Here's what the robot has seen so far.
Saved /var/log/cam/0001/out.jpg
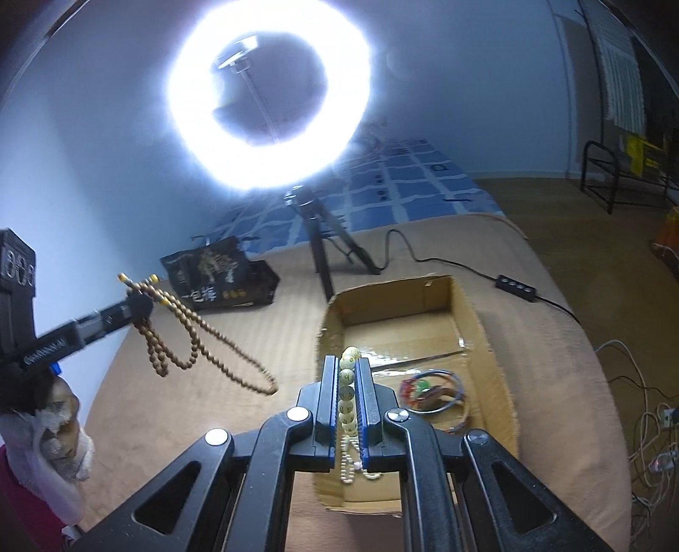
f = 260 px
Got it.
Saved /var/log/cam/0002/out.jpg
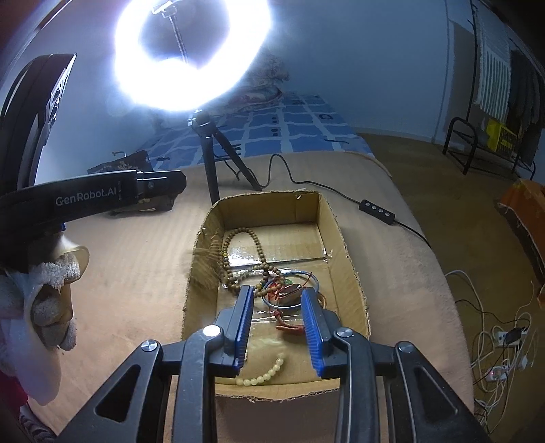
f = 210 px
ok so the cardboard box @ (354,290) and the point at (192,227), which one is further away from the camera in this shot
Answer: point at (192,227)
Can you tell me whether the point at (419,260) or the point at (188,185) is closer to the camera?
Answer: point at (419,260)
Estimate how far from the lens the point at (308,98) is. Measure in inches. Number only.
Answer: 43.8
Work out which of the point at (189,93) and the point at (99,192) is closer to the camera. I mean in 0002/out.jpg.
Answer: point at (99,192)
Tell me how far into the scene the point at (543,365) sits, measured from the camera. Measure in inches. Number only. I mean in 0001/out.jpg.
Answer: 9.7
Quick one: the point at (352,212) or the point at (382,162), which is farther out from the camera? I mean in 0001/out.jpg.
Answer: point at (382,162)
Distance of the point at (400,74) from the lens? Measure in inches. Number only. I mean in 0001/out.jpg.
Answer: 41.4
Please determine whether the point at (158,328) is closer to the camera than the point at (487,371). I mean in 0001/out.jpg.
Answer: No
